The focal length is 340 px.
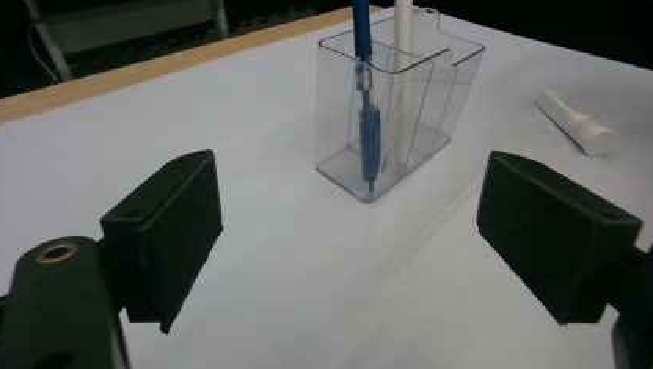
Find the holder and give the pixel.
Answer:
[401,115]

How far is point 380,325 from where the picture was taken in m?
0.186

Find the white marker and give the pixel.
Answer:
(580,121)

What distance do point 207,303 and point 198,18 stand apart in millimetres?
1973

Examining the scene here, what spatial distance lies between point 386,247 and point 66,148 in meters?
0.281

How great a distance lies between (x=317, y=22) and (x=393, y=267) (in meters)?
0.515

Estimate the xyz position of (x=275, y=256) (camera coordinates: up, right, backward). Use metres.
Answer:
(-0.046, -0.033, -0.217)

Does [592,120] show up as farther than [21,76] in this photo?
No

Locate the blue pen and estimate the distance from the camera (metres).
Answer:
(366, 115), 0.211 metres

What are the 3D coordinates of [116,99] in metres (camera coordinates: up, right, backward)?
(0.088, -0.218, -0.352)

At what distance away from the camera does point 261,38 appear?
1.767 feet

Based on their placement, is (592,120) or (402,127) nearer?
(402,127)

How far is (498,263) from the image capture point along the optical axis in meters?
0.220

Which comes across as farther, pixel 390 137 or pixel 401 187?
pixel 401 187

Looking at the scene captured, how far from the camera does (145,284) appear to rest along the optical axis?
7.0 cm

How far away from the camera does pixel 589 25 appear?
0.587 meters

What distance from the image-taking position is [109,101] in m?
0.349

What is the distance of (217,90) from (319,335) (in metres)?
0.290

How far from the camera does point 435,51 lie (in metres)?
0.285

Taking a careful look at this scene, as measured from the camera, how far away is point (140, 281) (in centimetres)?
7.0
